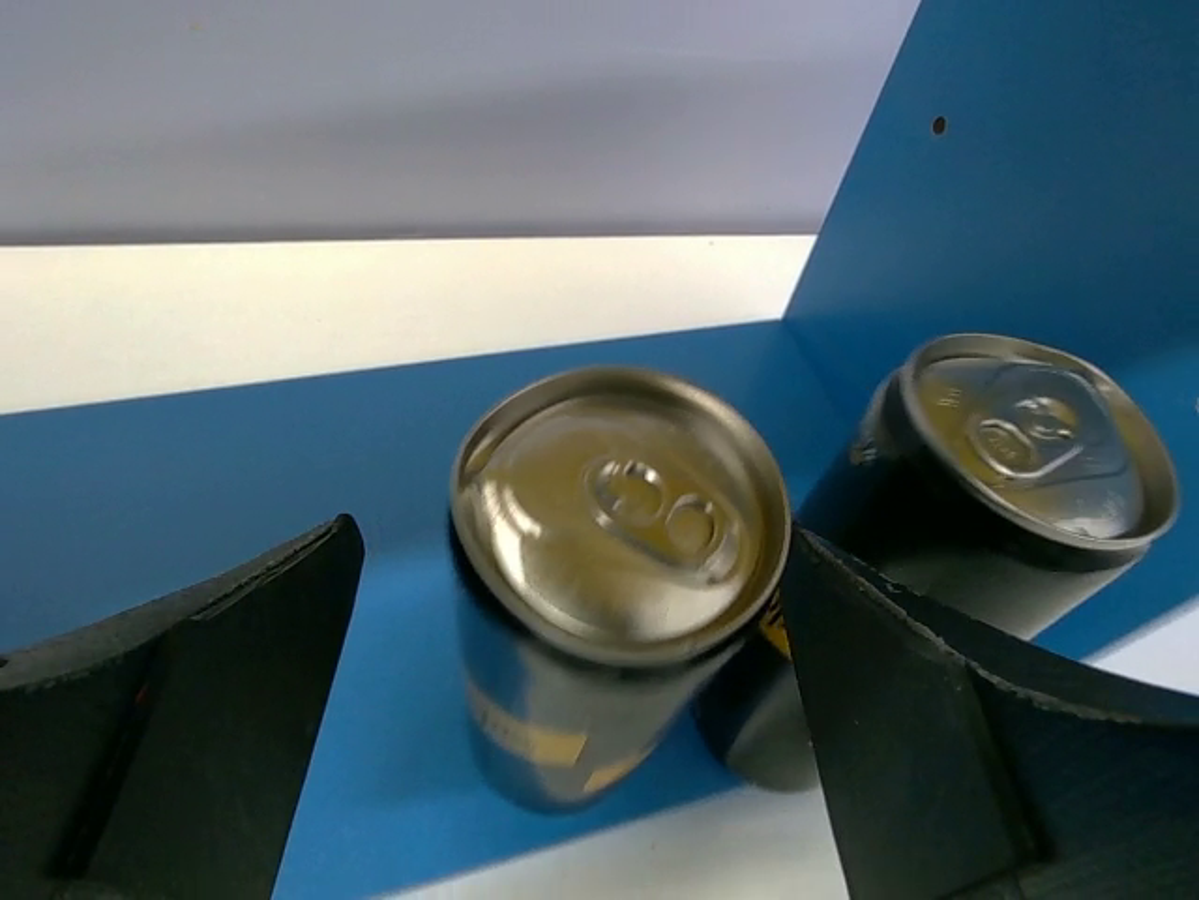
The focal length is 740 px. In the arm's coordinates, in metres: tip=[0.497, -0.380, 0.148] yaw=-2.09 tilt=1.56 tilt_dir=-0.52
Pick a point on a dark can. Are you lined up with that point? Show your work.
Dark can: at (622, 516)
Spot straight below the gripper: (567, 541)
Offset right in the picture ≈ 0.005 m
Offset up in the picture ≈ -0.015 m, after correcting for the viewing angle (in raw pixels, the point is above the landing spot)
Picture right, in the arm's axes = (cos(yaw), sin(yaw)) = (cos(-2.09), sin(-2.09)) = (-0.496, -0.868)
Picture up, in the arm's axes = (-sin(yaw), cos(yaw)) = (0.868, -0.496)
Move = offset right · picture right + offset up · picture up = 0.005 · (-0.496, -0.868) + (-0.015) · (0.868, -0.496) = (-0.015, 0.003) m
Goal = tip + move = (0.497, -0.380) + (-0.015, 0.003) = (0.482, -0.377) m
Distance to move = √((-0.015)² + 0.003²) = 0.015 m
Lined up (within 0.02 m)? 0.015 < 0.02, so yes
